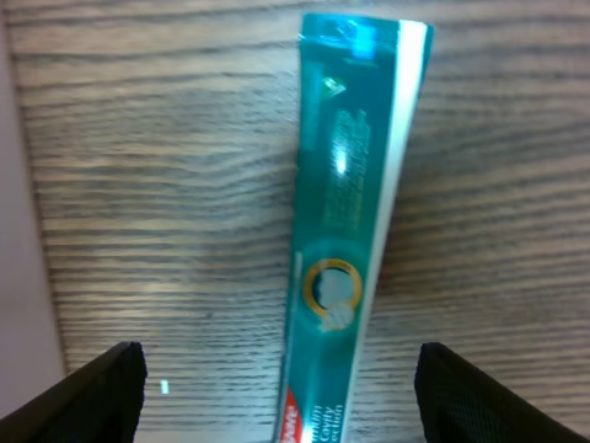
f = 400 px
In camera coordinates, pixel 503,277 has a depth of twelve centimetres.
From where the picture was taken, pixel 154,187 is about twelve centimetres away.
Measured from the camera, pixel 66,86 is twelve centimetres away.
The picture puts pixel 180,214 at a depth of twelve centimetres.
